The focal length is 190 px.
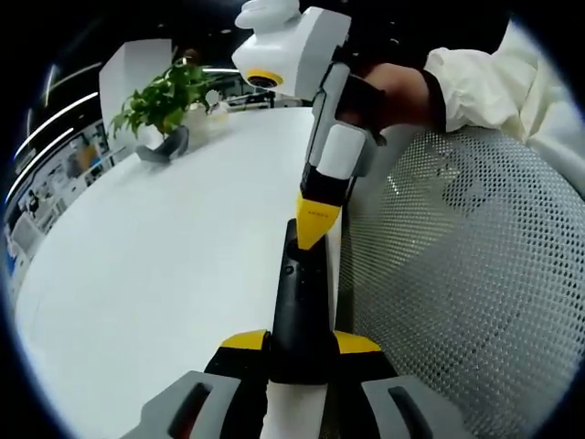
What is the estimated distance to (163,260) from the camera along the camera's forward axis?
0.554 ft

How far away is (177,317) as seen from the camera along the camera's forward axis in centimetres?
12.5

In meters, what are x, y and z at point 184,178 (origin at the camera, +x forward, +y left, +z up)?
(0.315, 0.232, 0.110)

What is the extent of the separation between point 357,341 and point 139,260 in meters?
0.238

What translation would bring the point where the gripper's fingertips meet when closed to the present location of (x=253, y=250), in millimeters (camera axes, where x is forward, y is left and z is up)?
(57, 45, 36)

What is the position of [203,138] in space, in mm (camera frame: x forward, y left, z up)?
(522, 330, 320)

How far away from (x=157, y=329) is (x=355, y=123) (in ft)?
0.669

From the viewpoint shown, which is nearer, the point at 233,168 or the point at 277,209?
the point at 277,209

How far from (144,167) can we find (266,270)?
1.888ft

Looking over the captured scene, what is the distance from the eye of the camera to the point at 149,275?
153 millimetres

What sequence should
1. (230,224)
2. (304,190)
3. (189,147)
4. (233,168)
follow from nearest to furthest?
(304,190) → (230,224) → (233,168) → (189,147)

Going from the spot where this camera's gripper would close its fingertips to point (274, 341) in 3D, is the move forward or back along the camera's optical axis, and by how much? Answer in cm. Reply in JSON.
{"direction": "back", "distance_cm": 2.4}

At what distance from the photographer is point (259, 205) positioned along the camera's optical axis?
236 mm

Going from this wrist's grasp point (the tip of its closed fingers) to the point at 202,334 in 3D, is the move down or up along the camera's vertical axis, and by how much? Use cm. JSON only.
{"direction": "down", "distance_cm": 2.4}

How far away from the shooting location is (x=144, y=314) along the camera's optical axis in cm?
12.1

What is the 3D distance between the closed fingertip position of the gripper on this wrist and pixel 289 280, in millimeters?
22

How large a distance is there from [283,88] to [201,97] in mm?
575

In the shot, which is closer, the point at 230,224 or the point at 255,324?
the point at 255,324

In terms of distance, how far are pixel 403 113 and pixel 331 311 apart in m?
0.146

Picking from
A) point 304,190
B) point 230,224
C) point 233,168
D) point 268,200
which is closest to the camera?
point 304,190

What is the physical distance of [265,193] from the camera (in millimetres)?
257

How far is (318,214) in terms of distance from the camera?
0.121m

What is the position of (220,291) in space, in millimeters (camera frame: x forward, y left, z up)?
(147, 69, -47)

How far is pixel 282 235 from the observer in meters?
0.196

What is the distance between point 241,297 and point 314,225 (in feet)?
0.268

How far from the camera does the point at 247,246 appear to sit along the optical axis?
18.5 cm

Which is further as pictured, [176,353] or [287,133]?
[287,133]
